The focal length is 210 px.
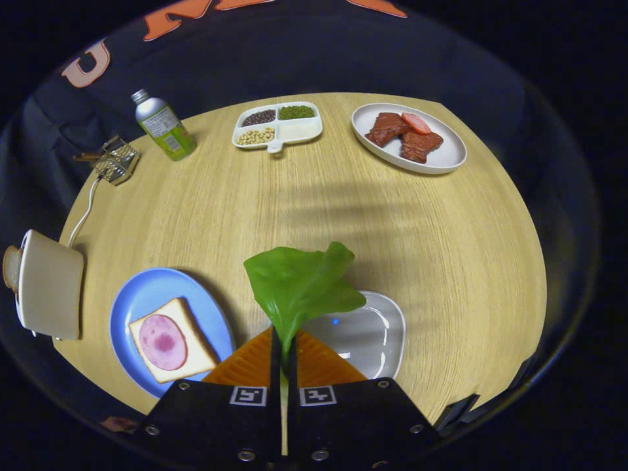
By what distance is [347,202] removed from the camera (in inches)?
10.27

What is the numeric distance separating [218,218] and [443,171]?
1.050 ft

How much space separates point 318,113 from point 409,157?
186 millimetres

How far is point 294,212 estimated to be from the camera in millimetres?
263

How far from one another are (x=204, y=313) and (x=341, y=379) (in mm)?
185

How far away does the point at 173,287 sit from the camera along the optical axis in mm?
212

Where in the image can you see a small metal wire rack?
[116, 159]

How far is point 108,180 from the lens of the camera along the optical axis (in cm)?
31.8

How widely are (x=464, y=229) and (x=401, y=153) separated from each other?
0.15 metres

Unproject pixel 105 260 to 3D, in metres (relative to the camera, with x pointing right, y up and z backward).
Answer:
(-0.380, -0.048, -0.252)

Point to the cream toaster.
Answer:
(52,285)

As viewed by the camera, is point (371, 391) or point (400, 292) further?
point (400, 292)

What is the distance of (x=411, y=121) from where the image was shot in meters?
0.28

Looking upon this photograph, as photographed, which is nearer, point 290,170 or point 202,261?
point 202,261

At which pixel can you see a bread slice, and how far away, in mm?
(190,340), 177 mm

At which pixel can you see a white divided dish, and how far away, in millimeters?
[286,133], 319 millimeters

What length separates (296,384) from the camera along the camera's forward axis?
7.3cm

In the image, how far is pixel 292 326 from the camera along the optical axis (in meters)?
0.12

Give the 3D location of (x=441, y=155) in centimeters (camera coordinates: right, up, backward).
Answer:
(20.7, 14.6, -27.5)

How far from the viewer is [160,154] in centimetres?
36.7

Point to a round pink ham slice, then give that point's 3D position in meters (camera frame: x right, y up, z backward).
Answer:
[162, 342], at (-0.169, -0.141, -0.170)

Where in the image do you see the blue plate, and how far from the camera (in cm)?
(148, 301), 20.4 cm

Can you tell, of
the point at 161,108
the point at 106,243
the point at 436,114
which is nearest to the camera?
the point at 161,108
